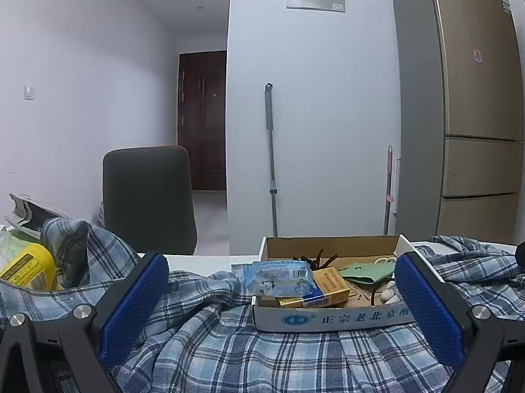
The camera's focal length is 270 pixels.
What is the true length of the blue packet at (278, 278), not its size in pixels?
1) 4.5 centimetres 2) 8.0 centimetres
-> 2)
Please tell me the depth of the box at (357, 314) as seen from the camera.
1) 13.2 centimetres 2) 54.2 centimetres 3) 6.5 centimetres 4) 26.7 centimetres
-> 4)
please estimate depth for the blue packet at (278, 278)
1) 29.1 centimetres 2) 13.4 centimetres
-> 1)
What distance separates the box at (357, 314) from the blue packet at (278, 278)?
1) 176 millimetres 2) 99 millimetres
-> 2)
